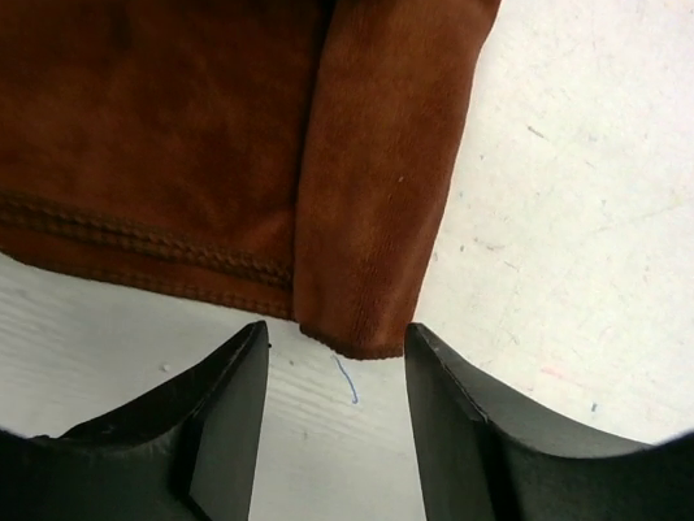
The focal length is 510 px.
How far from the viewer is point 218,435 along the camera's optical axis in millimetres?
90

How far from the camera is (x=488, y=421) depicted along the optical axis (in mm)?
80

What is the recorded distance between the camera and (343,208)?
0.587ft

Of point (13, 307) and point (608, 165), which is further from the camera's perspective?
point (608, 165)

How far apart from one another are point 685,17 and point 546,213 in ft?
0.427

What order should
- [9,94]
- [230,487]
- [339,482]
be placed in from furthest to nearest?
1. [339,482]
2. [9,94]
3. [230,487]

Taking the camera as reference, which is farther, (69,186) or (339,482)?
(339,482)

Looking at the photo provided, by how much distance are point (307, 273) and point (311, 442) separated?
0.080m

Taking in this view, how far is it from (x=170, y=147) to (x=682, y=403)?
11.54 inches

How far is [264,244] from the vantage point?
0.192 metres

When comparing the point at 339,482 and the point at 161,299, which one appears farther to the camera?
the point at 339,482

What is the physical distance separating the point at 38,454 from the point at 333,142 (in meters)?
0.151

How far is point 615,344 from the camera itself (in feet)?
0.867

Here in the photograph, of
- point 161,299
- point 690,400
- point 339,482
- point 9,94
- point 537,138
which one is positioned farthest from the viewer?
point 690,400

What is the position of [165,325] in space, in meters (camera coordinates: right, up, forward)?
(-0.071, -0.026, 0.199)

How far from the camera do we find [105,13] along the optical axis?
17.0 cm

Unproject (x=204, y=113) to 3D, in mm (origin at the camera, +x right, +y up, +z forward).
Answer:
(-51, 52, 183)

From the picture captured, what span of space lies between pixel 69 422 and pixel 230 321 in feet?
0.234

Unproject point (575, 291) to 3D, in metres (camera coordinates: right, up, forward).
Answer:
(0.114, -0.016, 0.255)

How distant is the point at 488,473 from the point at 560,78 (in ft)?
0.747

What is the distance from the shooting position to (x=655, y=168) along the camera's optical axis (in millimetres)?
266

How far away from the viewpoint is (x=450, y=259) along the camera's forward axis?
0.234 meters

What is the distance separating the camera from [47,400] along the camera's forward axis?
0.615 ft
